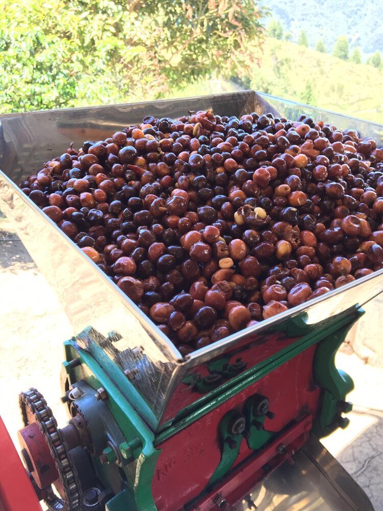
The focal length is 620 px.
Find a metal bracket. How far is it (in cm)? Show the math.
Pixel: (229, 442)
Edges: (213, 484), (237, 412)
Span in pixels = sqrt((237 - 213)**2 + (484 - 412)**2) = 76 px
Physical span ~ 7.4 cm
Depth = focal length * physical span / span in pixels = 620 * 7.4 / 76 = 60.4 cm
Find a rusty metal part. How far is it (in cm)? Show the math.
Pixel: (37, 455)
Edges: (26, 425), (48, 485)
Span in pixels = sqrt((48 - 26)**2 + (485 - 425)**2) = 64 px
Physical span ~ 6.1 cm
Depth = focal length * physical span / span in pixels = 620 * 6.1 / 64 = 59.1 cm
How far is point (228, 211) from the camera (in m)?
0.68
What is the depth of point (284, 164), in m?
0.71
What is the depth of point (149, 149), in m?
0.77
